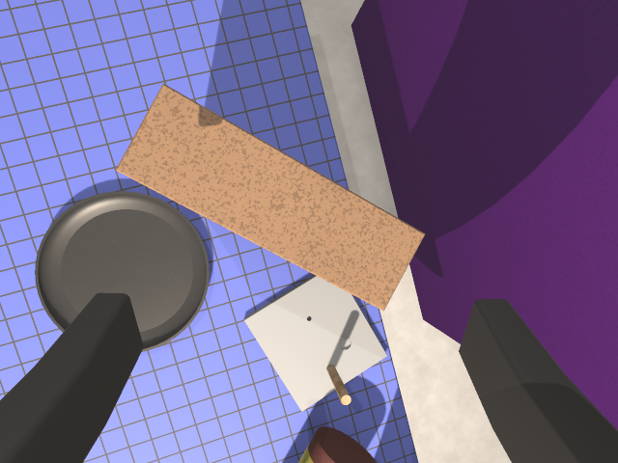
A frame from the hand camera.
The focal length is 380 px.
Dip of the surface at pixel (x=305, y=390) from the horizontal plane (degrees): 0
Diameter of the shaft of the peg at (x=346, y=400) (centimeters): 0.9
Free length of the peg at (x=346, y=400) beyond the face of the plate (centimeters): 6.3
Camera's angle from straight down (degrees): 9
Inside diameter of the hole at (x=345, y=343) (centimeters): 1.2
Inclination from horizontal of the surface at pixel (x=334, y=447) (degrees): 90
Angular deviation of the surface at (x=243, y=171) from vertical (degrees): 90
